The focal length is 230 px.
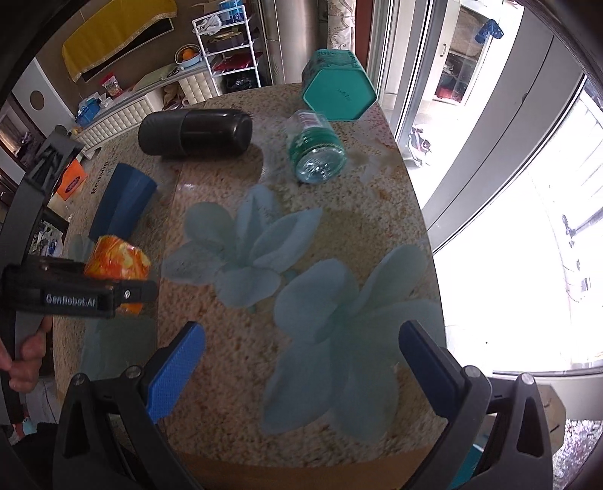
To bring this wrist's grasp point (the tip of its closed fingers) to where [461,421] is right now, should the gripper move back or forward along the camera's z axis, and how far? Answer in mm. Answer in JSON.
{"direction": "back", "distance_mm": 86}

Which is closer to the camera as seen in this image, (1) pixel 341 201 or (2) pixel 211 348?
(2) pixel 211 348

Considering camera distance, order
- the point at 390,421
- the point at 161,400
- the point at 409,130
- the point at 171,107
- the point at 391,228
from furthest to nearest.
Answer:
1. the point at 171,107
2. the point at 409,130
3. the point at 391,228
4. the point at 390,421
5. the point at 161,400

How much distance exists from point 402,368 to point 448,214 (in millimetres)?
618

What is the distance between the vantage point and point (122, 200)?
22.8cm

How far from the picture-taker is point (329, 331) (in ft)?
0.710

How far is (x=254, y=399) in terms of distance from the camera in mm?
196

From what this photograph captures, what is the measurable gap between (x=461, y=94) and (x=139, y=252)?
6.312 ft

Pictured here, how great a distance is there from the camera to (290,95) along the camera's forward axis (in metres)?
0.346

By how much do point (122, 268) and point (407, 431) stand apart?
307 mm

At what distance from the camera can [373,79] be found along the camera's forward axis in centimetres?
113.0

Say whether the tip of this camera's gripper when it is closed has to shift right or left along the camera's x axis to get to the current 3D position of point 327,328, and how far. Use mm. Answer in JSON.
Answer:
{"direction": "right", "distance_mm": 22}

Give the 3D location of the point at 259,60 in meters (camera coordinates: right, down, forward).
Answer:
(-0.292, -1.319, 1.127)

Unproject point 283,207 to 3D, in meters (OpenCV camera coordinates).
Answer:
(-0.023, -0.055, 0.265)

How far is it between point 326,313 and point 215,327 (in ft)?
0.385

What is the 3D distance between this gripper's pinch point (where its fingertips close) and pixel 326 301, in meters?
0.100

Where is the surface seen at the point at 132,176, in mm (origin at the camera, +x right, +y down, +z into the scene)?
(-224, -104, 229)

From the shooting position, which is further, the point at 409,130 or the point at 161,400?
the point at 409,130

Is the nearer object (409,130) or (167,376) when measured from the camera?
(167,376)

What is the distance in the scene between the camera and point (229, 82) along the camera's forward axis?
1.290 meters

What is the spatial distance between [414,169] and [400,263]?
1146 millimetres

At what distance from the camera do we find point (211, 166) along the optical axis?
0.975 feet

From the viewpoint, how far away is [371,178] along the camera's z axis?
0.896 ft

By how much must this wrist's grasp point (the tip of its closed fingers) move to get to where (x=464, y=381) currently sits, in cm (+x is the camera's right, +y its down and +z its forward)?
(5.8, 0.9, -7.0)

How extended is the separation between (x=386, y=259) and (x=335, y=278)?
0.059 metres

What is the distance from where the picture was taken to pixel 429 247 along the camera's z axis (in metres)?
0.239

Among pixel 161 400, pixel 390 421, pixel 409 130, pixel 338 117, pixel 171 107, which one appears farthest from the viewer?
pixel 171 107
